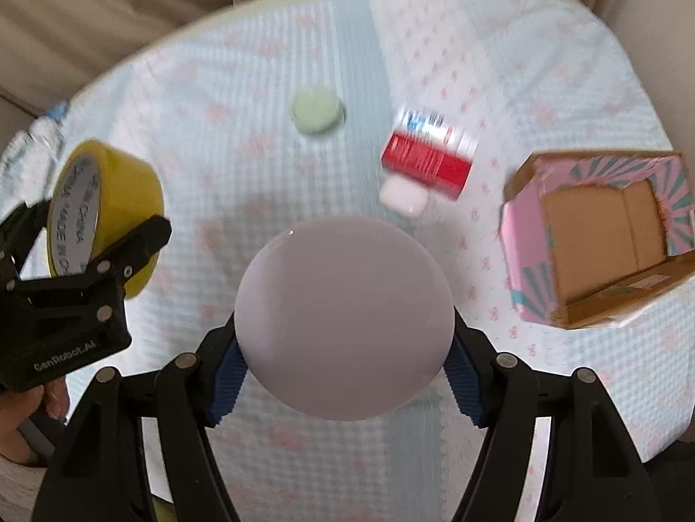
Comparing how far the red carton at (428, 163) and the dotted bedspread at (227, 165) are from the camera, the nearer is the red carton.
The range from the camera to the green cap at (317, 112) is 40 cm.
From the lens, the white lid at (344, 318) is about 9 cm away.
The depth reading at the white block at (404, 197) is 35 cm.
